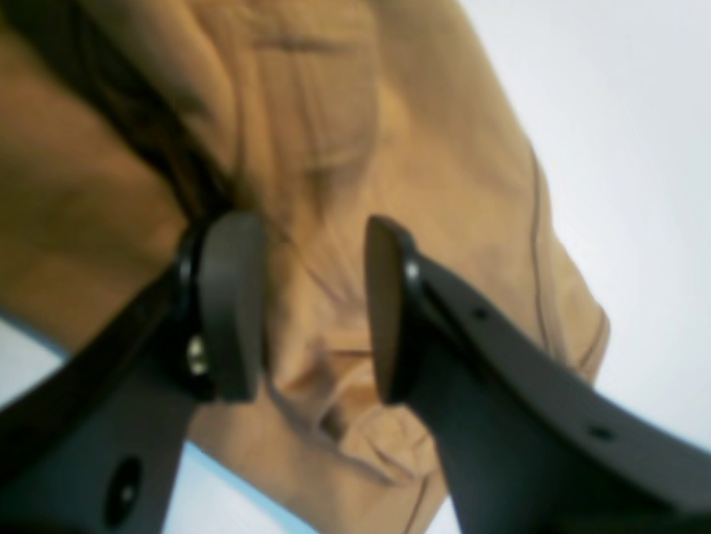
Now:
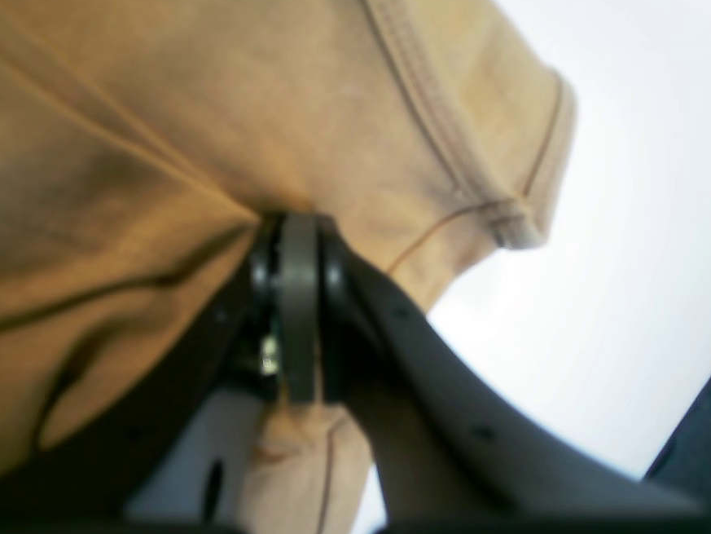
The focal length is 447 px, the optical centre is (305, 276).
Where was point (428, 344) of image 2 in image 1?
on the gripper
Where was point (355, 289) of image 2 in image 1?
on the gripper
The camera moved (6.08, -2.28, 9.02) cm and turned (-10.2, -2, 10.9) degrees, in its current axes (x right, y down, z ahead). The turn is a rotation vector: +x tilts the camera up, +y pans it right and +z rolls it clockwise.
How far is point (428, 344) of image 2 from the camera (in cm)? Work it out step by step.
Match in image 1: it moves with the camera, so can't triangulate
Depth: about 7.3 cm
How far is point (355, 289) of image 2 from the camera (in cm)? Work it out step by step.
Match in image 1: it moves with the camera, so can't triangulate
Depth: about 8.7 cm
